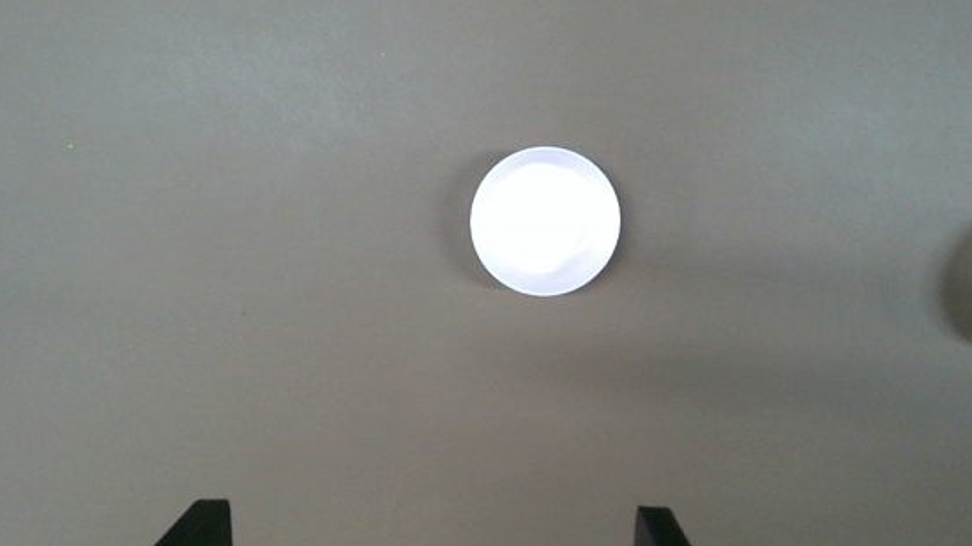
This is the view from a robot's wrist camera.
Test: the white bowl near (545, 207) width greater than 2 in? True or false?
True
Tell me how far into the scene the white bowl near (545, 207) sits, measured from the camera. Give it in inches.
Its depth is about 22.5 in.
